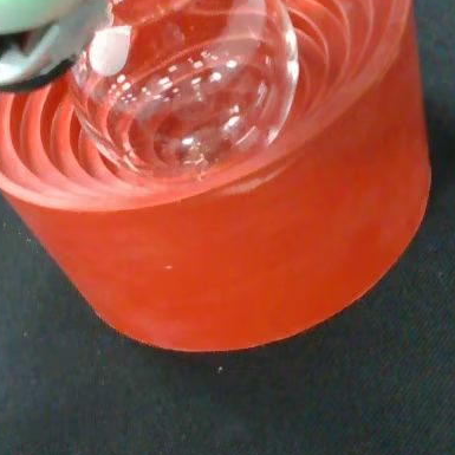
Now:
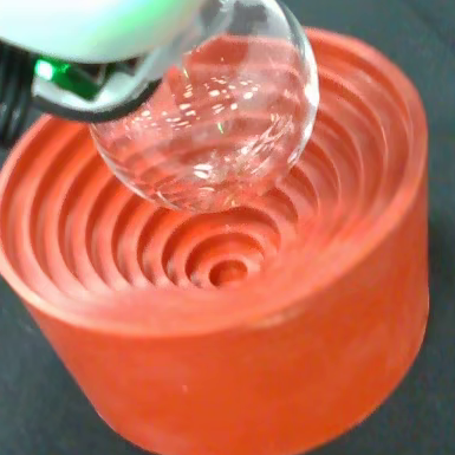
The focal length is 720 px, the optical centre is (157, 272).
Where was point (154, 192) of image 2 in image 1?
moved
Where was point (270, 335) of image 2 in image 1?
[249, 197]
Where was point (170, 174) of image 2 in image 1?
moved
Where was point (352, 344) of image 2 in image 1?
[341, 209]
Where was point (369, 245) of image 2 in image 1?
[349, 94]
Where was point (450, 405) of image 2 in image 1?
[453, 275]
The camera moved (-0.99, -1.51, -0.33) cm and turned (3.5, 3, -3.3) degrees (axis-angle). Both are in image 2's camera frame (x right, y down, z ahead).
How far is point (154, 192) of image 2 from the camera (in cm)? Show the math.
Match in image 1: it moved, so can't triangulate
Depth ≈ 14.7 cm
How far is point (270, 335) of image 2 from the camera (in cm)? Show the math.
Match in image 1: (249, 197)
Lens distortion: small
With the camera's turn undone = (249, 197) rotated by (-3.5, -3, 3.3) degrees = (213, 246)
Disparity in y = 246 − 335 = -89 px
Pixels from centre = 246 − 272 = -26 px
Depth = (focal length × move down − pixels from centre × move ahead) / disparity = (720 × (-1.51) − (-26) × (-0.33)) / (-89) = (-1087.2 − 8.58) / (-89) = -1095.78 / (-89) = 12.3 cm
